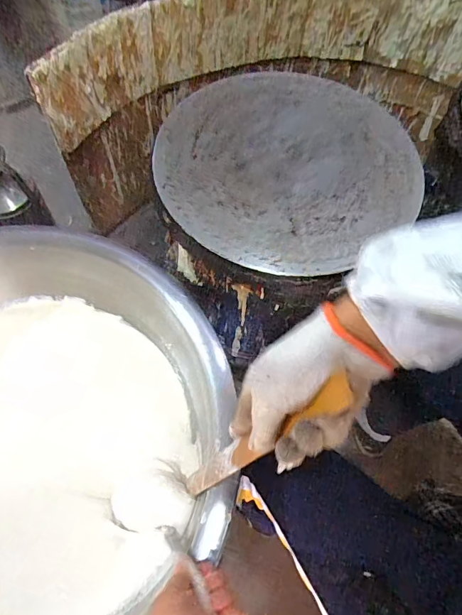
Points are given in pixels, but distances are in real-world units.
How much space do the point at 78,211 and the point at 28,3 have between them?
1416 mm

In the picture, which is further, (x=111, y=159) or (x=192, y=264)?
(x=111, y=159)

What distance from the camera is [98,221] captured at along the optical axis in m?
1.293

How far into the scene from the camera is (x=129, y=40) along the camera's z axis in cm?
93.7

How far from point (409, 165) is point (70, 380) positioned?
0.657 m

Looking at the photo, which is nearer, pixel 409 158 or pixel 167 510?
pixel 167 510

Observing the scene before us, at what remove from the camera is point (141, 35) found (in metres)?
0.952

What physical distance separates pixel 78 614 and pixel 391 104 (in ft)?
4.637

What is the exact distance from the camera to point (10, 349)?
709 millimetres

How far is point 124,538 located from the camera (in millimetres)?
554

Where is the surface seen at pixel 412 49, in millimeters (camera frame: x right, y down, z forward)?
(482, -686, 1074)

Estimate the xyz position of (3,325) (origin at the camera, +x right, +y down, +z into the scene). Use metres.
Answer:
(-0.399, 0.032, 0.712)

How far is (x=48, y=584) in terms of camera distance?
1.789 ft

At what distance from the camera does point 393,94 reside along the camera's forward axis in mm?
1203

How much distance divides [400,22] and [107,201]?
93.6 centimetres

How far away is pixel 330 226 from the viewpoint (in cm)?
54.4

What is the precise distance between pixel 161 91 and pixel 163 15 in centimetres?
18.9

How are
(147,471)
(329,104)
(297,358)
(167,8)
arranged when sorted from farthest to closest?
(167,8), (329,104), (147,471), (297,358)

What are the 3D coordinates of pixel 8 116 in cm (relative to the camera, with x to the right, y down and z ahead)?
(-100.3, -86.2, 182.3)

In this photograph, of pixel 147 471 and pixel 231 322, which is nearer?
pixel 147 471

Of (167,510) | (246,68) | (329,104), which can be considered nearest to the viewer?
(167,510)

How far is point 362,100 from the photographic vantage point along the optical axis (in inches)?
26.20

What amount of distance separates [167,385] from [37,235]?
318 millimetres
